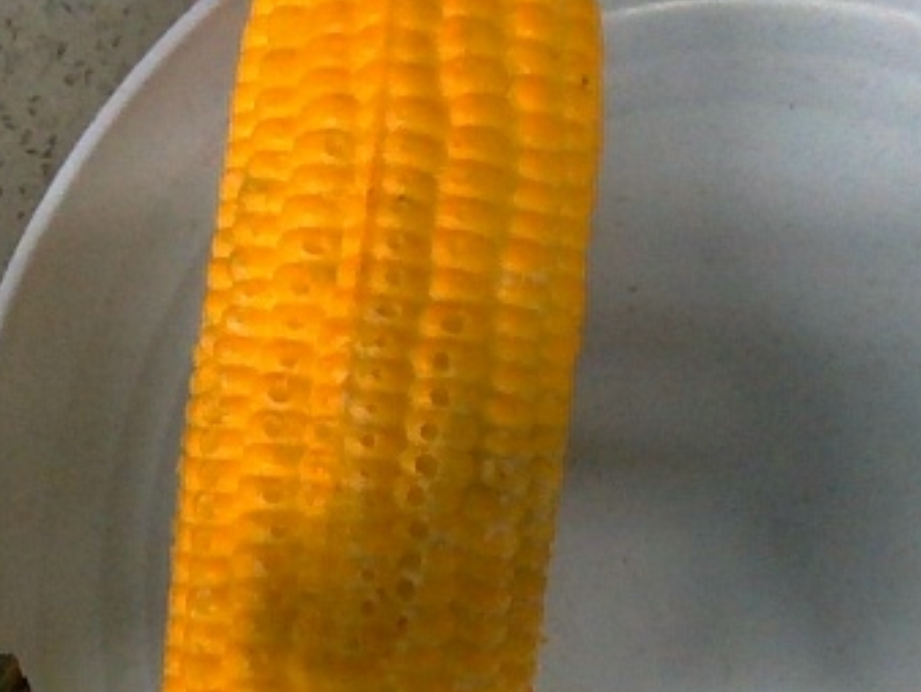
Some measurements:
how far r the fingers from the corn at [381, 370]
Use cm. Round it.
4

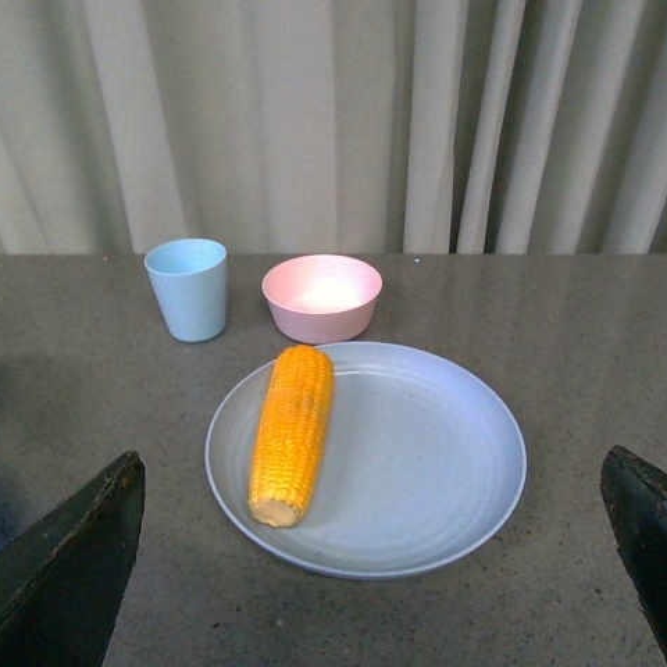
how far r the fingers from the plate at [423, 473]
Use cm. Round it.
31

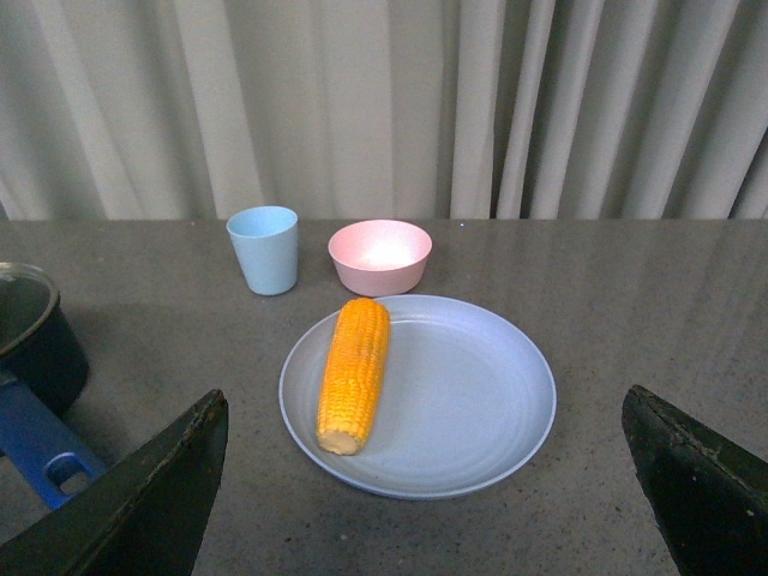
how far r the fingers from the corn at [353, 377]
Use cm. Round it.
28

